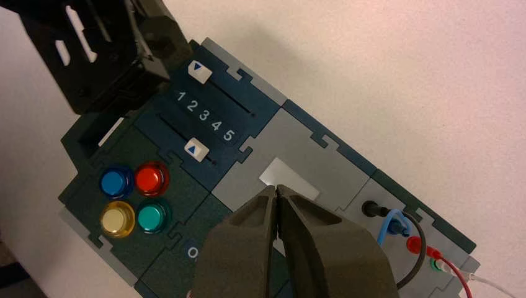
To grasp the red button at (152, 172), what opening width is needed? about 1.1 inches
